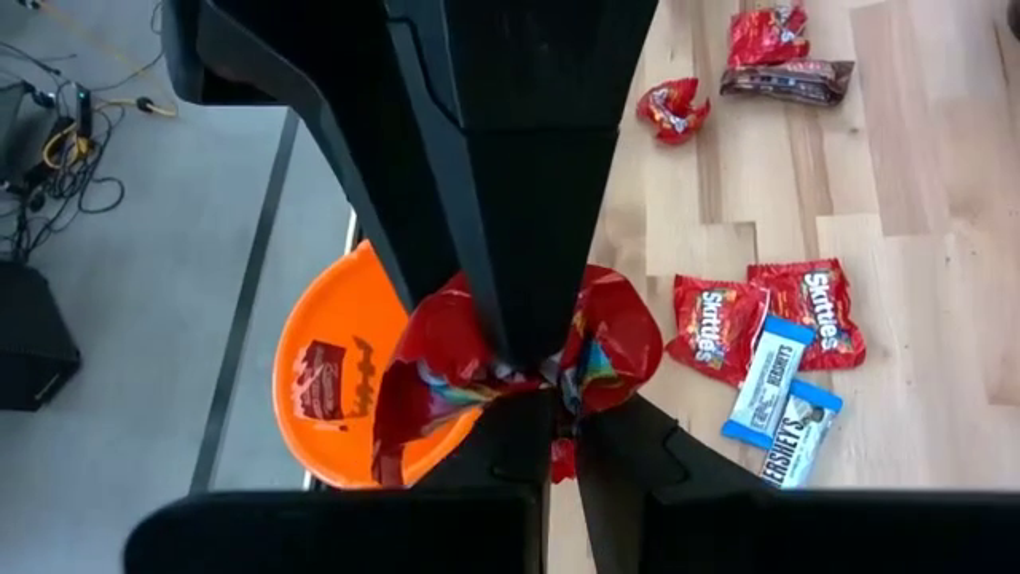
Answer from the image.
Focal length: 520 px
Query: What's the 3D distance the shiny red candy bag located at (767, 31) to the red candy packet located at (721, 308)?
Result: 25.1cm
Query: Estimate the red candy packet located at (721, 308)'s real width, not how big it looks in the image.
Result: 5.6cm
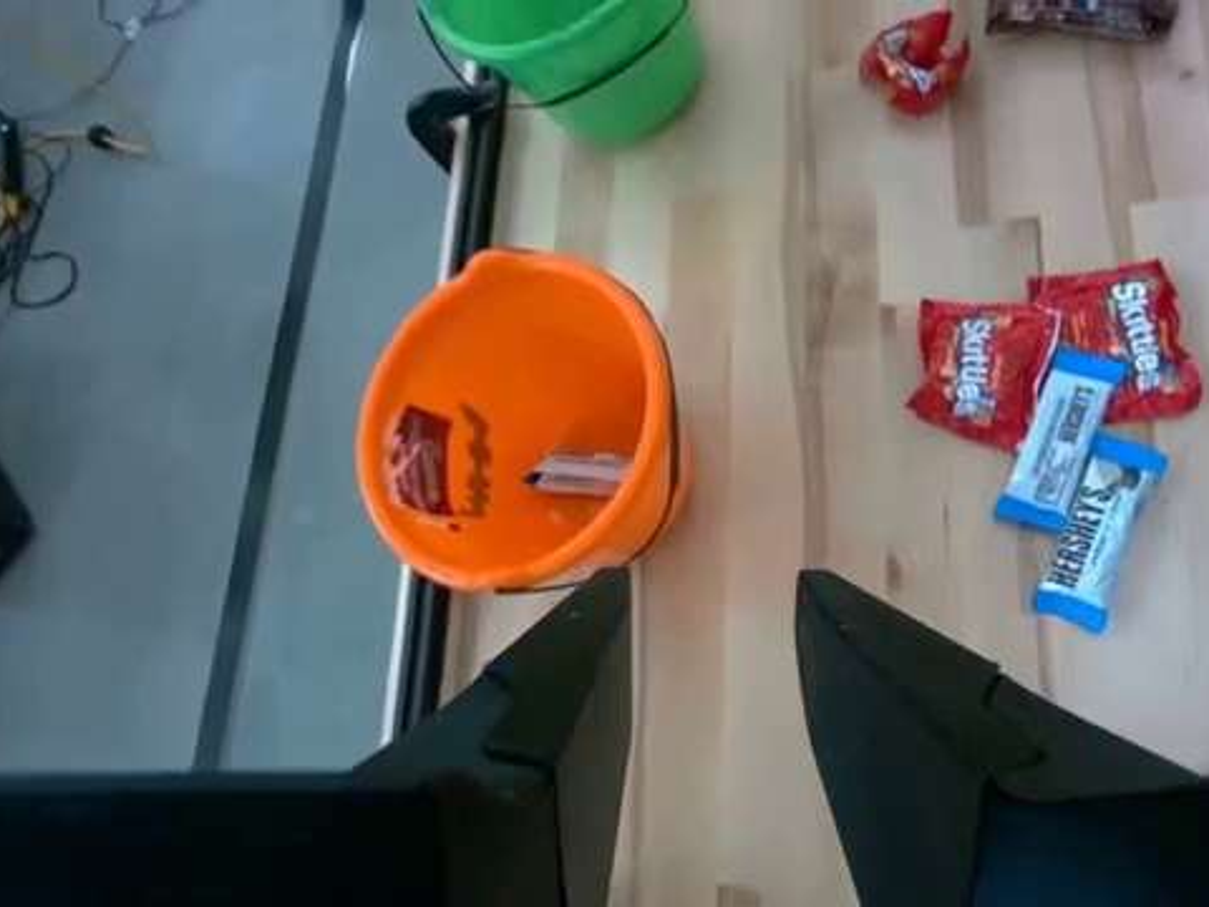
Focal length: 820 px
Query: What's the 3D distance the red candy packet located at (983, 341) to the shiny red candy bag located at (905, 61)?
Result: 18.4cm
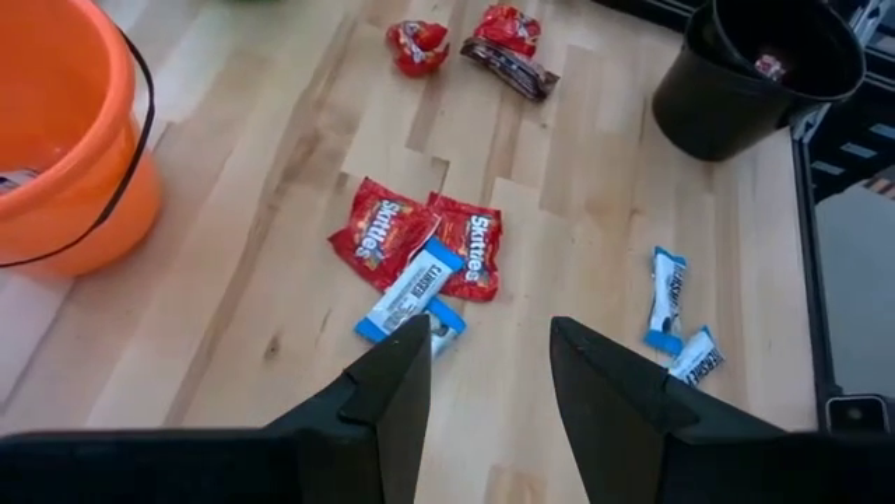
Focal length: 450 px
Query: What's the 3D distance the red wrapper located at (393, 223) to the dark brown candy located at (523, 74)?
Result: 20.8cm
